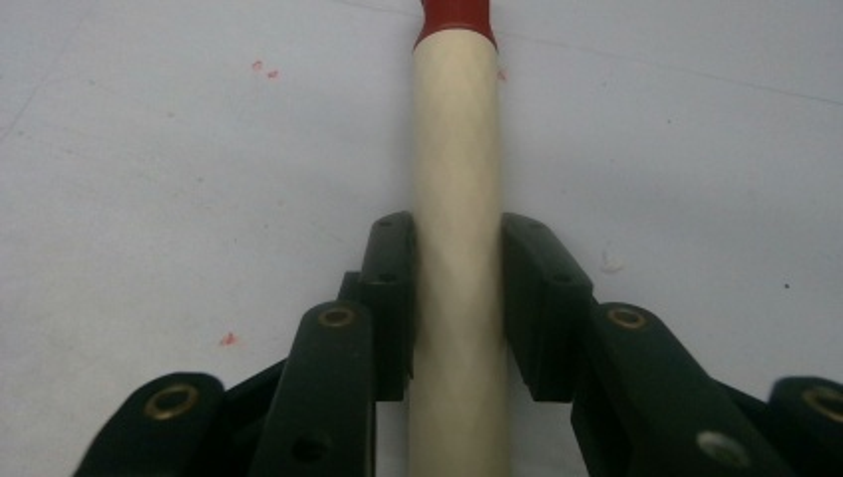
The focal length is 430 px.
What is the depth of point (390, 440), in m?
0.087
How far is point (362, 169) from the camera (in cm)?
12.5
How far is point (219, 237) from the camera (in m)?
0.116
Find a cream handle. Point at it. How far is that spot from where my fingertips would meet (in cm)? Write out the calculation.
Where the fingertips would meet: at (455, 263), depth ≈ 11.2 cm
Cream handle: at (456, 229), depth ≈ 9.0 cm
Ahead = object depth − fingertip depth = 9.0 − 11.2 = -2.2 cm
Right of the fingertips ≈ -0.1 cm
Down from the fingertips ≈ -0.8 cm
Distance = √(ahead² + right² + down²) = √((-2.2)² + (-0.1)² + (-0.8)²) = 2.3 cm
